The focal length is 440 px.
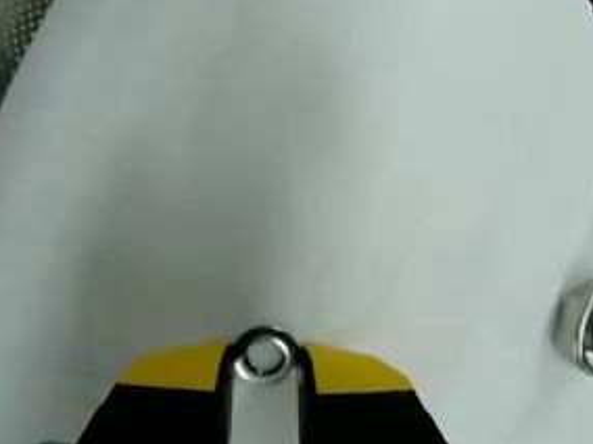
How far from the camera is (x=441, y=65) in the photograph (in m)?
0.137

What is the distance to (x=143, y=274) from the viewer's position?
12.8 cm

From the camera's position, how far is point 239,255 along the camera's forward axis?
0.429 ft

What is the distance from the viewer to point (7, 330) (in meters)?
0.124

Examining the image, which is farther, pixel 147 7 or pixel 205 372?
pixel 147 7

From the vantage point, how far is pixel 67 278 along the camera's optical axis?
0.413 feet

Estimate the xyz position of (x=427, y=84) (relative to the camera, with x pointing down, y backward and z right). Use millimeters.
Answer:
(-44, -136, 44)

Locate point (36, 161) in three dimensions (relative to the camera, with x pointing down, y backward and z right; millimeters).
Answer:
(-18, -125, -84)

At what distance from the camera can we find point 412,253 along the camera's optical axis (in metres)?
0.135

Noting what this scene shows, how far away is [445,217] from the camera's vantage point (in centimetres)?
13.6

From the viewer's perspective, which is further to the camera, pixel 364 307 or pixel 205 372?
pixel 364 307

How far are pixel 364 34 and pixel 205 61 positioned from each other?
0.172 feet

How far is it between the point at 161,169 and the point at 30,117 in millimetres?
50

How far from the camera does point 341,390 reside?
0.293 ft

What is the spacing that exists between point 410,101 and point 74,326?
0.129m

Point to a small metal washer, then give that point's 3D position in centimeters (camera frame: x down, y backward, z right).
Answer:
(268,357), at (4.1, -13.0, -0.8)

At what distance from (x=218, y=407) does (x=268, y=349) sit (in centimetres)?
4.8
